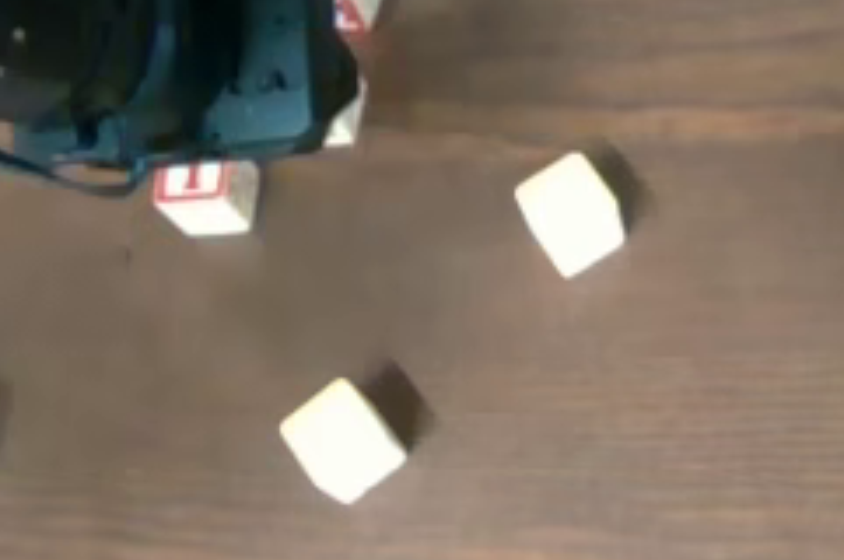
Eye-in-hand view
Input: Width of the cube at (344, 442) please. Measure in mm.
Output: Probably around 32 mm.
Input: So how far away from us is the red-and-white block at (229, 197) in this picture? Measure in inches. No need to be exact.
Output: That's 18 in.
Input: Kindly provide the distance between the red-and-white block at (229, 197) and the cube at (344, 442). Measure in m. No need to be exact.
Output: Roughly 0.12 m.
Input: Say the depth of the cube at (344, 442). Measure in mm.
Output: It's roughly 408 mm from the lens.
